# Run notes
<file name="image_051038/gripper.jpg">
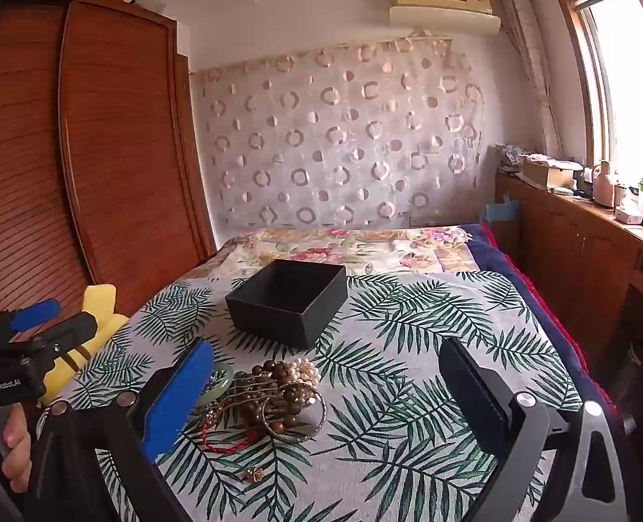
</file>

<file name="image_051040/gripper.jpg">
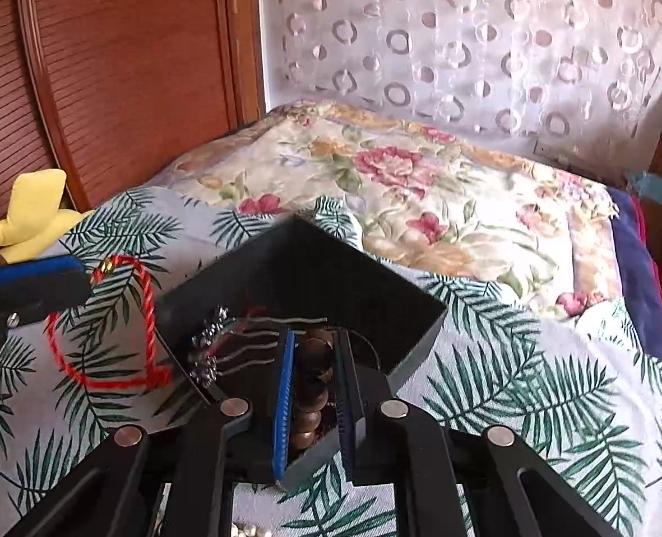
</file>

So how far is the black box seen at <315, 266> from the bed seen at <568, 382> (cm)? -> 20.8
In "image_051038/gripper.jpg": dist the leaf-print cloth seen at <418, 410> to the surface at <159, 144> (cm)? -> 141.7
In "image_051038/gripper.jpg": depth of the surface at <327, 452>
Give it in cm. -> 20.1
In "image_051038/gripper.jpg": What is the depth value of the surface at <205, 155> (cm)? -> 218.4
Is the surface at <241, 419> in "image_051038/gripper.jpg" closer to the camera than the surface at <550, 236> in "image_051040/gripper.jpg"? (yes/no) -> yes
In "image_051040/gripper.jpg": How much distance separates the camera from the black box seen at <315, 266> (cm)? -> 24.0
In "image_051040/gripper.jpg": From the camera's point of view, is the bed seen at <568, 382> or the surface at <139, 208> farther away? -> surface at <139, 208>
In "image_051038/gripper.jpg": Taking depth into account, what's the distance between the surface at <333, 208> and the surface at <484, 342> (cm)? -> 200.8
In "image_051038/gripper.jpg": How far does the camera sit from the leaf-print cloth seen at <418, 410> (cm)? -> 22.6
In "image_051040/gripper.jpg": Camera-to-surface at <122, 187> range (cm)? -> 87.6
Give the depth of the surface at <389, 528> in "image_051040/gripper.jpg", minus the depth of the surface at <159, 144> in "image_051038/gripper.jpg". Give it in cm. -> -94.5
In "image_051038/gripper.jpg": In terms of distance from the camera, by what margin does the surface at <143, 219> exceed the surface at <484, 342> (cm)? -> 73.9
